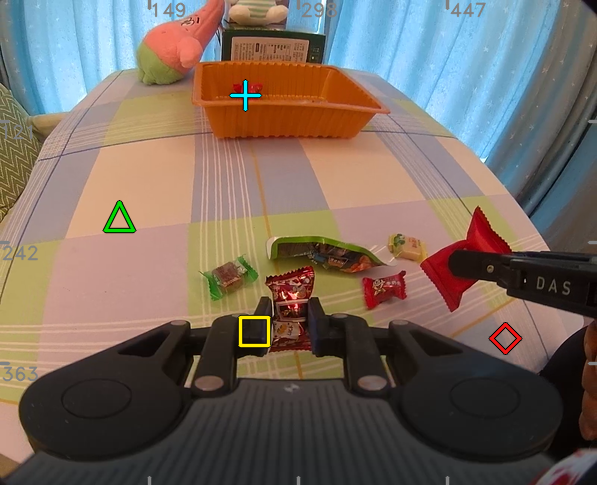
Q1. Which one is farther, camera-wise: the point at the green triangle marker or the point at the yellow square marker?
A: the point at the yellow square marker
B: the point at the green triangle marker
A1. B

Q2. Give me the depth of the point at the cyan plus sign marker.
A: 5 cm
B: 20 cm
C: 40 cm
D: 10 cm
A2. C

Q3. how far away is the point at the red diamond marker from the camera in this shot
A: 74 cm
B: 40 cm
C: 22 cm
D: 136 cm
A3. C

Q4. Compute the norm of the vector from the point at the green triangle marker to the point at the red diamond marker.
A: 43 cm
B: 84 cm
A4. A

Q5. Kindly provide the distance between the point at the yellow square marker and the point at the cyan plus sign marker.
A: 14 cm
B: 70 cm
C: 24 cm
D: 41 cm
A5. D

